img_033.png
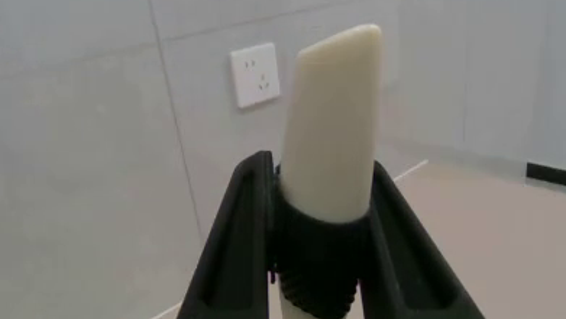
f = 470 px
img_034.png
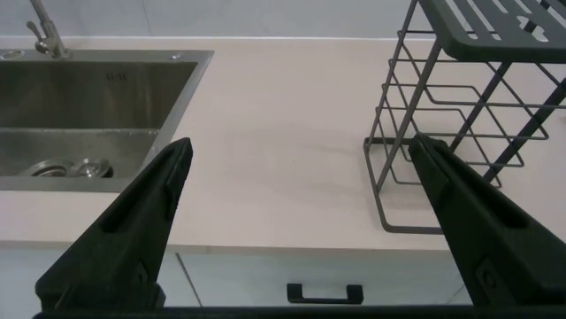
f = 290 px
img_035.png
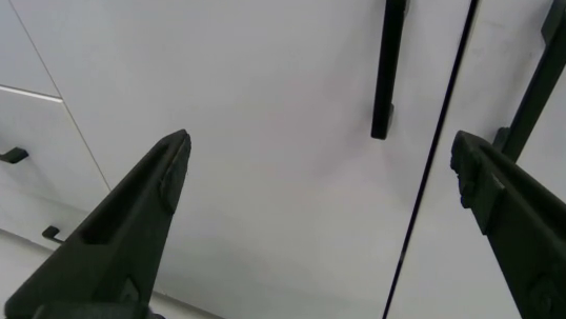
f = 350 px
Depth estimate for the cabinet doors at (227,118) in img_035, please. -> 0.310 m.
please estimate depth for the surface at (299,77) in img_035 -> 0.253 m.
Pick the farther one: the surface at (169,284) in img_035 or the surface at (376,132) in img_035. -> The surface at (169,284) in img_035.
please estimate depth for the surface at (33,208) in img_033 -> 0.499 m.
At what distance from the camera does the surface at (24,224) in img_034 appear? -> 0.325 m.
